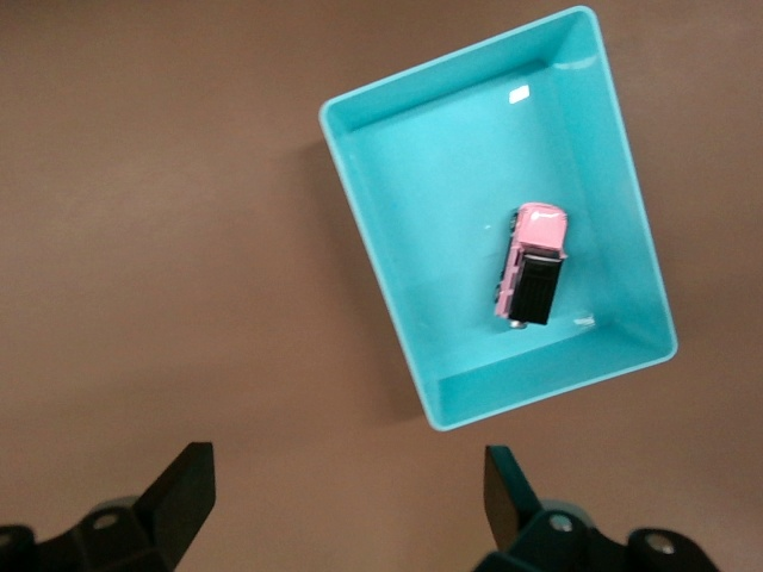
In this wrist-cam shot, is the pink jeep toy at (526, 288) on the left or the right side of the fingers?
right
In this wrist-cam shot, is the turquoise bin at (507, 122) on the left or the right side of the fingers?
right
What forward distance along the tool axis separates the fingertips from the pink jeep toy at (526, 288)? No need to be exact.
0.31 meters
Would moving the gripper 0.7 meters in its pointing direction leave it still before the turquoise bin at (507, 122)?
no
